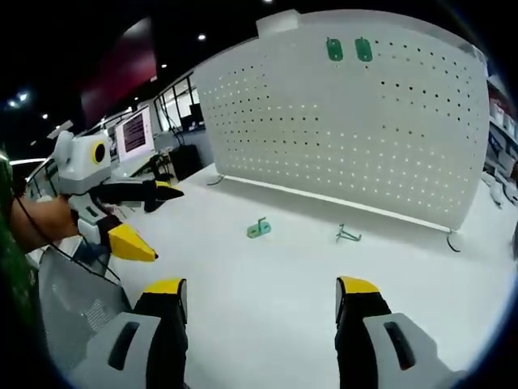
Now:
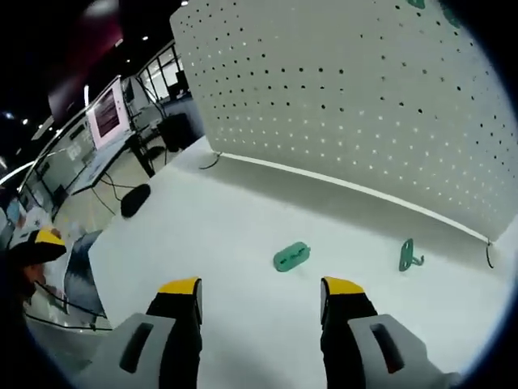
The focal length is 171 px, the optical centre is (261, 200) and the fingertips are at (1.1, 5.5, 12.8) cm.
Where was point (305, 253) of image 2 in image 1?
[269, 227]
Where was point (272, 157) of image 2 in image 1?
[265, 179]
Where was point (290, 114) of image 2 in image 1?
[282, 148]
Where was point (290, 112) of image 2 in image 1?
[282, 146]
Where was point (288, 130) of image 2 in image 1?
[280, 159]
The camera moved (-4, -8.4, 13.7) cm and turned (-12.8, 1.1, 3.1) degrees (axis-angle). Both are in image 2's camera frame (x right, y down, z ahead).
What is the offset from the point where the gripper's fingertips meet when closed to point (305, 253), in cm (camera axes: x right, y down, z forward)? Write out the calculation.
Same point in image 1: (269, 227)
Lens distortion: small
With the camera's turn undone = (269, 227) rotated by (12.8, -1.1, -3.1) degrees = (266, 188)
Parallax in y = 188 − 253 = -65 px
Pixels from centre = 188 − 200 = -12 px
Depth = (focal length × move down − pixels from centre × move ahead) ÷ parallax = (171 × (-8.4) − (-12) × 13.7) ÷ (-65) = (-1436.4 − (-164.4)) ÷ (-65) = -1272 ÷ (-65) = 19.6 cm
Right of the camera ≈ 5.3 cm
Down from the camera ≈ 6.4 cm
Offset = (right, down, depth) − fingertips = (5.3, 6.4, 19.6) − (1.1, 5.5, 12.8) = (4.2, 0.9, 6.8) cm
If I closed now, would that point be between the fingertips? no
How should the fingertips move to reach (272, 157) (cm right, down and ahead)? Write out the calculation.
Same point in image 1: (265, 179)
Lens distortion: small
With the camera's turn undone = (265, 179) rotated by (12.8, -1.1, -3.1) degrees = (260, 138)
Parallax in y = 138 − 157 = -19 px
Pixels from centre = 138 − 200 = -62 px
Depth = (focal length × move down − pixels from centre × move ahead) ÷ parallax = (171 × (-8.4) − (-62) × 13.7) ÷ (-19) = (-1436.4 − (-849.4)) ÷ (-19) = -587 ÷ (-19) = 30.9 cm
Right of the camera = (x − centre x) × depth ÷ focal length = (272 − 261) × 30.9 ÷ 171 = 2.0 cm
Down from the camera = (y − centre y) × depth ÷ focal length = (157 − 200) × 30.9 ÷ 171 = -7.8 cm
Offset = (right, down, depth) − fingertips = (2.0, -7.8, 30.9) − (1.1, 5.5, 12.8) = (0.9, -13.3, 18.1) cm
If I closed now, would that point be between the fingertips? no
